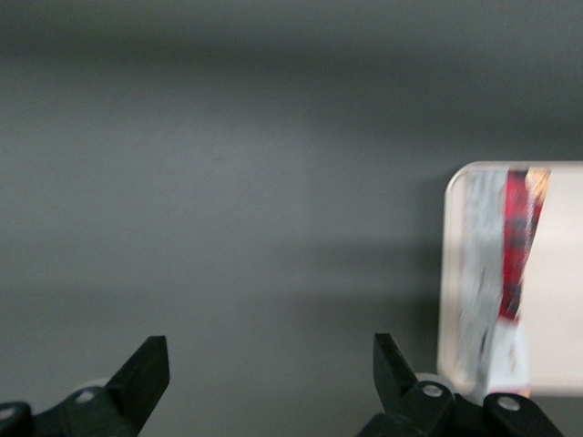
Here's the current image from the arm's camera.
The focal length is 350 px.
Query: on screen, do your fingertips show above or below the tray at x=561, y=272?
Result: below
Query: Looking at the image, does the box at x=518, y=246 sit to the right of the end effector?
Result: yes
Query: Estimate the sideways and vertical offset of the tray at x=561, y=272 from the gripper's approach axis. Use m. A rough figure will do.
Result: 0.33 m to the right, 0.05 m down
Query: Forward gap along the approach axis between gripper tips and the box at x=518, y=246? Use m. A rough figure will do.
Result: about 0.17 m
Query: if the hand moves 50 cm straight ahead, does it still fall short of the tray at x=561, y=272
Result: no
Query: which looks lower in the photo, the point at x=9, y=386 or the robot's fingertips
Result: the point at x=9, y=386
